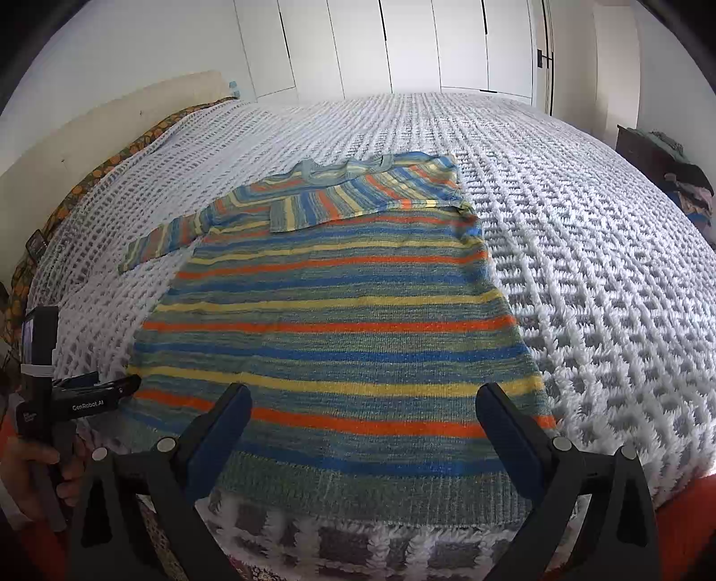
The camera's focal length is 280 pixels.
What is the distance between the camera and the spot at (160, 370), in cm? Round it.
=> Roughly 24 cm from the viewpoint.
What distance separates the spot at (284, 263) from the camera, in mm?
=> 344 mm, roughly.
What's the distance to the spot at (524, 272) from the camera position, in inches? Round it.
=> Around 11 in.
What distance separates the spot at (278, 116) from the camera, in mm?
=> Roughly 1196 mm from the viewpoint.
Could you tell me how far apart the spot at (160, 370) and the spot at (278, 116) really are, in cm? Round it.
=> They're about 146 cm apart.
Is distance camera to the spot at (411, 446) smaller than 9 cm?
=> no
